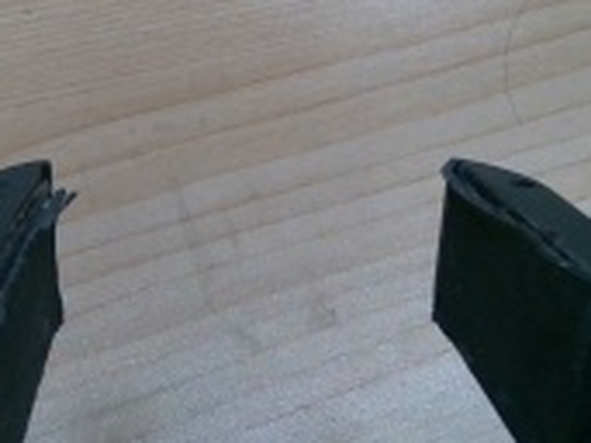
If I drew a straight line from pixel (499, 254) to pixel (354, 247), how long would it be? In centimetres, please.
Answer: 7.2
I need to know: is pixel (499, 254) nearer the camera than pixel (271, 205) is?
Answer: Yep
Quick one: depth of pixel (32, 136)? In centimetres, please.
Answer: 16.8
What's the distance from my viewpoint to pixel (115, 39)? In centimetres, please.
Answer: 18.5
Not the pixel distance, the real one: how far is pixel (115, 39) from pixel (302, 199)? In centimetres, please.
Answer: 6.4
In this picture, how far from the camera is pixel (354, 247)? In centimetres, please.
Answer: 16.4
